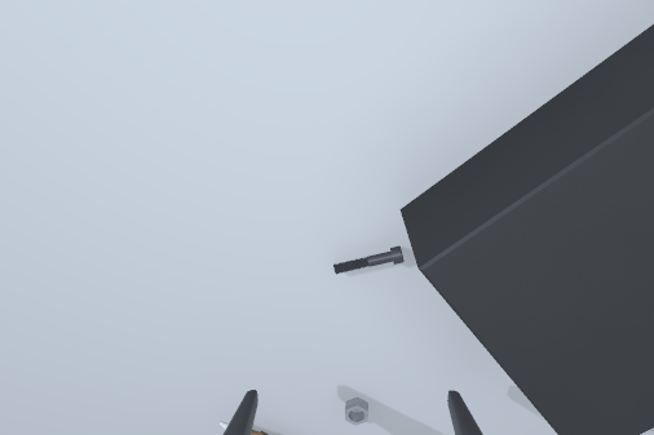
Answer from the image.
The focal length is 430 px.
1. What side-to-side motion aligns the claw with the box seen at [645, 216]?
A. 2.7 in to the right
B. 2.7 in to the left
A
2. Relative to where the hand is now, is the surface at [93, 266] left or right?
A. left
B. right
A
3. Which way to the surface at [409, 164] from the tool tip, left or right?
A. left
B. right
B
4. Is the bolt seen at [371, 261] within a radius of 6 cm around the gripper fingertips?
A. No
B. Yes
B
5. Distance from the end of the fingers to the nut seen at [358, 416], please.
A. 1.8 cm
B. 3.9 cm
B
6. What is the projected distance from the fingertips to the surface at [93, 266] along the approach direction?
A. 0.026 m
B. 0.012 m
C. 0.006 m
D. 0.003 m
A
